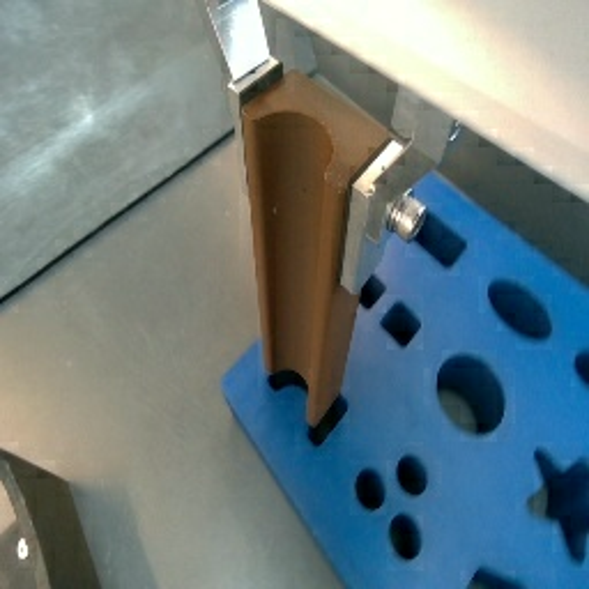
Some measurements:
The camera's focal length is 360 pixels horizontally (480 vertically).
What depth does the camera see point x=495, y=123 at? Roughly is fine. ~3 inches.
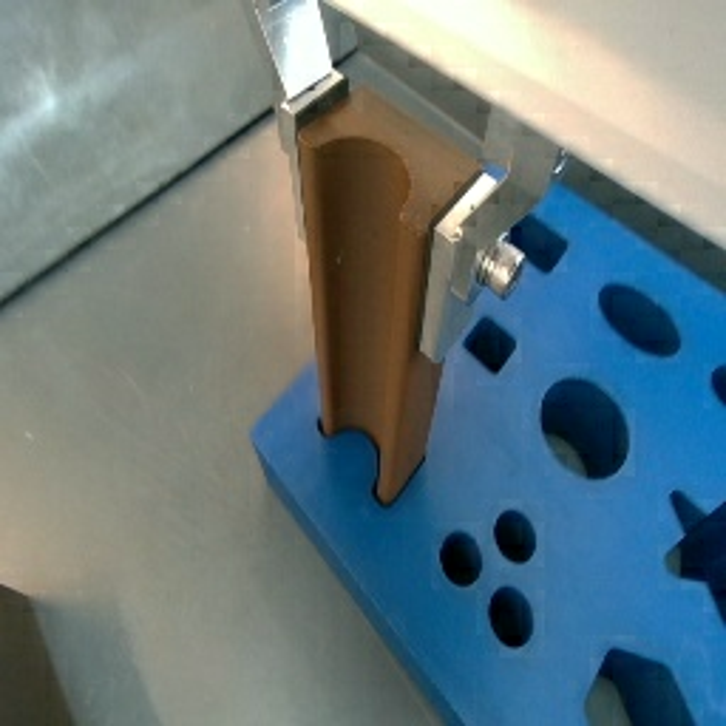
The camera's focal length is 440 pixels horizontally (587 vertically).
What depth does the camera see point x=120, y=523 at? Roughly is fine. ~10 inches.
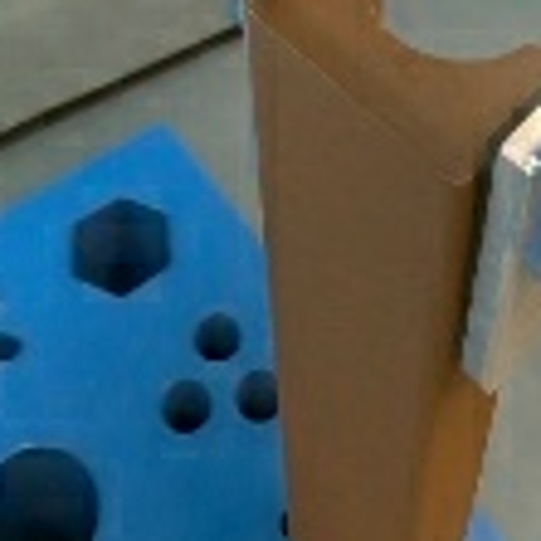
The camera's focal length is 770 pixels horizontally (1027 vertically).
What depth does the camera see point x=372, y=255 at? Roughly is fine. ~5 inches.
